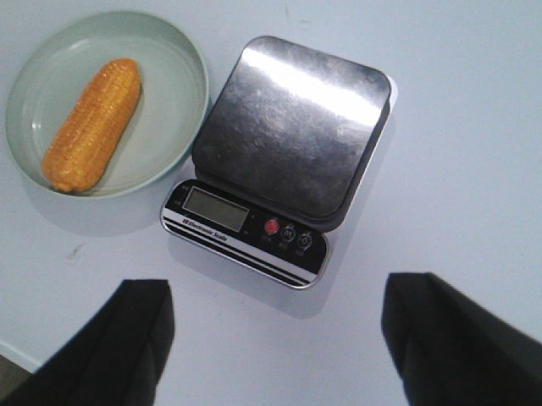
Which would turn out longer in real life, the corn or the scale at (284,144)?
the scale
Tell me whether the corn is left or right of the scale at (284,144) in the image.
left
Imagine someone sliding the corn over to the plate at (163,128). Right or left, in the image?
right
